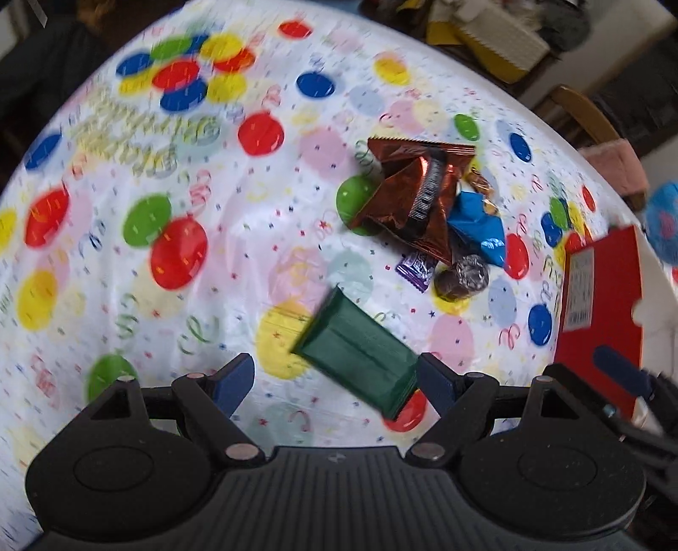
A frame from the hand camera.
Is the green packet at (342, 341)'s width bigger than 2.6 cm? yep
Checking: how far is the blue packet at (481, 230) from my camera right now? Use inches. 8.8 in
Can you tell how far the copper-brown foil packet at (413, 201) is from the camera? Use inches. 7.8 in
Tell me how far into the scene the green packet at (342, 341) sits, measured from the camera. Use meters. 0.198 m
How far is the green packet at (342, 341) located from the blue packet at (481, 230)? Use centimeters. 13.5 cm
